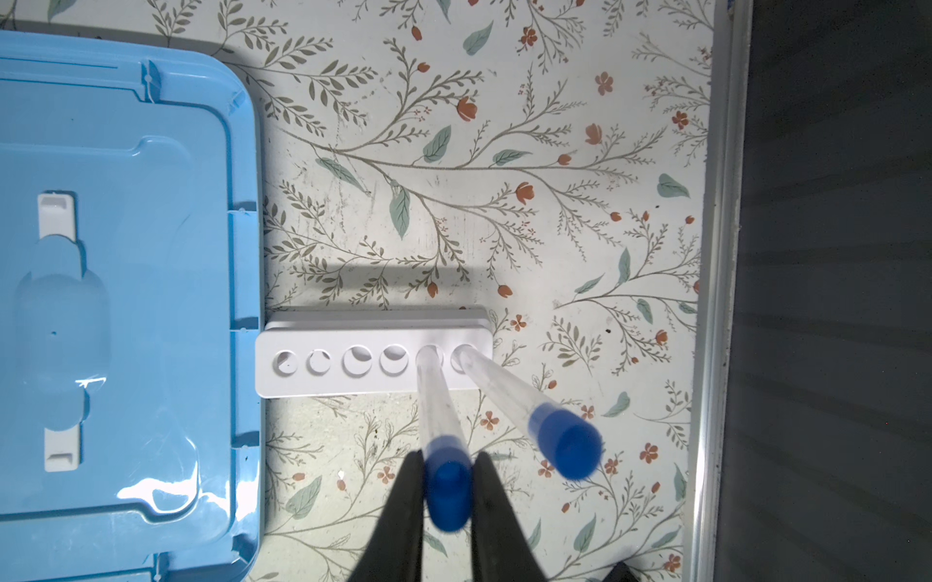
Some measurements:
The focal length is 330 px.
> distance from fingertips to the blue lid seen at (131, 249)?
Approximately 249 millimeters.
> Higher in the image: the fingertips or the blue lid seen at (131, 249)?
The blue lid seen at (131, 249).
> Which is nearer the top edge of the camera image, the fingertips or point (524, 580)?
The fingertips.
